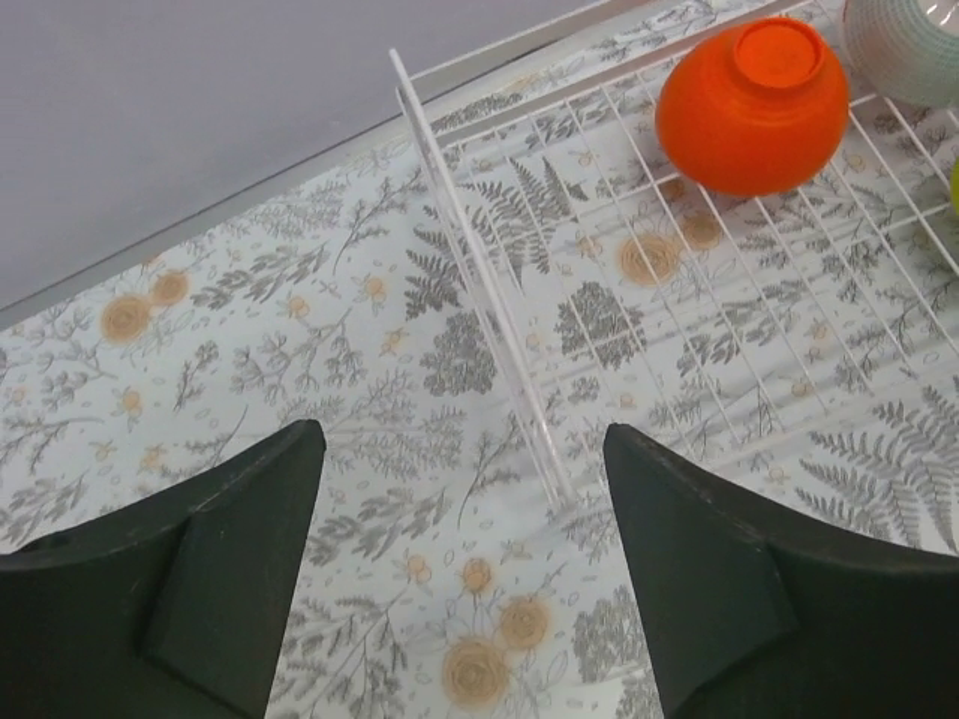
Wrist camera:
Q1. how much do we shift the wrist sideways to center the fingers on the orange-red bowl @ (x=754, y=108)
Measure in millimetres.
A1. right by 159 mm

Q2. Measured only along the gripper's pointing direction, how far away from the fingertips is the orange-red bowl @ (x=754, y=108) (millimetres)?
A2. about 235 mm

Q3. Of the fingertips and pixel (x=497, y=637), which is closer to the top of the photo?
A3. the fingertips

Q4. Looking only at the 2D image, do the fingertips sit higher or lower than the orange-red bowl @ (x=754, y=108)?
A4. lower

